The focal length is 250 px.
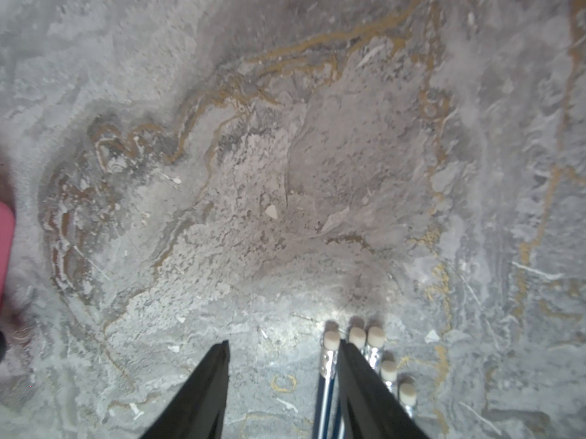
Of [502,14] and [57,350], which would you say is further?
[57,350]

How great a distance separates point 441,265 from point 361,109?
0.217 ft

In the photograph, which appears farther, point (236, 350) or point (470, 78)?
point (236, 350)

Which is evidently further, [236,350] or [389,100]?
[236,350]

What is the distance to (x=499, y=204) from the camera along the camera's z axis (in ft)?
0.305

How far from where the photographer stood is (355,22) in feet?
0.283

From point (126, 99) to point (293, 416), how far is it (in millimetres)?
167

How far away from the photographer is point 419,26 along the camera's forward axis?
0.084 meters

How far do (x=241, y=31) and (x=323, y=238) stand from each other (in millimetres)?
83

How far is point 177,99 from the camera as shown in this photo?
0.336ft

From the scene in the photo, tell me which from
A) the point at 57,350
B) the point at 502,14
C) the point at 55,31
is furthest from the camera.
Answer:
the point at 57,350

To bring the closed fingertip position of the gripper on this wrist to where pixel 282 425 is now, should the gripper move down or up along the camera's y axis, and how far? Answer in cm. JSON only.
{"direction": "down", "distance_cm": 5.5}

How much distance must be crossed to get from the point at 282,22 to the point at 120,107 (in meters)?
0.078

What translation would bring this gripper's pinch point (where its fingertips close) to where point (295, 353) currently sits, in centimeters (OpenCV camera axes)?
(0.3, 1.2, 2.7)

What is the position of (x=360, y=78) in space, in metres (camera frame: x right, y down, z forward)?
(0.025, -0.048, 0.090)

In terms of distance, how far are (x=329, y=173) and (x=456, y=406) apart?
114 mm

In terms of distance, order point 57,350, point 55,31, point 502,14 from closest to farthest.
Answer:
1. point 502,14
2. point 55,31
3. point 57,350

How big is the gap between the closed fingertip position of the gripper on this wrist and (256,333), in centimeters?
3.3

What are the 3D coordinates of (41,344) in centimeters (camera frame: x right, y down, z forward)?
(-16.2, 7.5, 15.3)

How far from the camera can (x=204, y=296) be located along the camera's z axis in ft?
0.405

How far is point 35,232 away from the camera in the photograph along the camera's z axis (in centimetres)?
13.2

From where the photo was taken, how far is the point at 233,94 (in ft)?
0.323

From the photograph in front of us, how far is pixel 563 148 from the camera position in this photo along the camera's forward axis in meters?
0.086

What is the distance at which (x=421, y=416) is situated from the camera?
11.8 cm

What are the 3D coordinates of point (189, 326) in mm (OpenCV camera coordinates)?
(-55, 53, 130)

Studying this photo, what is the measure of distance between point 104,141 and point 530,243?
0.183 m

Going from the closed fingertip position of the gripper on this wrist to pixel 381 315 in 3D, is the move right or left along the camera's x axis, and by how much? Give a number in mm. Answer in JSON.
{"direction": "right", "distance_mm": 41}
